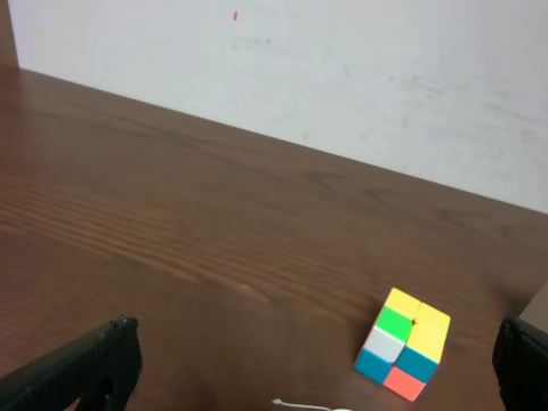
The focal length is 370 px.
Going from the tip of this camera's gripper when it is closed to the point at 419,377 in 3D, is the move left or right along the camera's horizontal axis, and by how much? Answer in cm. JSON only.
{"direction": "right", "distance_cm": 9.3}

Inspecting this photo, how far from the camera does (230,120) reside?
0.633m

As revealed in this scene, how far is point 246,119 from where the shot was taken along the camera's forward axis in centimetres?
62.6

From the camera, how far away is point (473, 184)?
58.5 cm

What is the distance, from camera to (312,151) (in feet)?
2.016

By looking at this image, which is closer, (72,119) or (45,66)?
(72,119)

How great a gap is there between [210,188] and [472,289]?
1.061 ft

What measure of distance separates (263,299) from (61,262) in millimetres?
170

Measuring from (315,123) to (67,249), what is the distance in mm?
397

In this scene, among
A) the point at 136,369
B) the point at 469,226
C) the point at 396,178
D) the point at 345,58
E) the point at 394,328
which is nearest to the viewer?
the point at 136,369

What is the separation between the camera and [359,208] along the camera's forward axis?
1.597ft

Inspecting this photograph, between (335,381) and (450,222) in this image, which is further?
(450,222)

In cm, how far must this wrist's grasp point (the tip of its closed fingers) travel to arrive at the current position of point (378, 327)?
18.0

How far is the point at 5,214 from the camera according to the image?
14.28 inches

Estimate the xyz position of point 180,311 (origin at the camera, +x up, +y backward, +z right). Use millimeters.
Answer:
(-84, -302, -73)

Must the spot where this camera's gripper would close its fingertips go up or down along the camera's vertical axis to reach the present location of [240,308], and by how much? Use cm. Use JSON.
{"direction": "down", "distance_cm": 5.2}

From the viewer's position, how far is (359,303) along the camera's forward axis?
0.342 m

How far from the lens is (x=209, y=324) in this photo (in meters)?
0.295

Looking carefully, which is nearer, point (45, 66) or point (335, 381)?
point (335, 381)

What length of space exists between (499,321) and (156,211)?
1.216ft

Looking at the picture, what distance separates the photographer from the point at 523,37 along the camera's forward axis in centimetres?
46.6

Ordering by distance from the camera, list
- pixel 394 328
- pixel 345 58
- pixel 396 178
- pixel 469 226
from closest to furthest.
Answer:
pixel 394 328, pixel 469 226, pixel 345 58, pixel 396 178

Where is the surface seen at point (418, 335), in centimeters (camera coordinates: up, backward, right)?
(-9.2, -25.4, 10.3)

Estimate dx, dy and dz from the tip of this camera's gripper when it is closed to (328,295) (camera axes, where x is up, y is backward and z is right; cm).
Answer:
(-5.0, -24.9, 4.2)

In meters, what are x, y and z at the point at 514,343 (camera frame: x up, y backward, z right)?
(-0.032, -0.080, 0.056)

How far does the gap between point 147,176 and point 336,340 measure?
0.294 m

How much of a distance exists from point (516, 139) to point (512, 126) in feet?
0.082
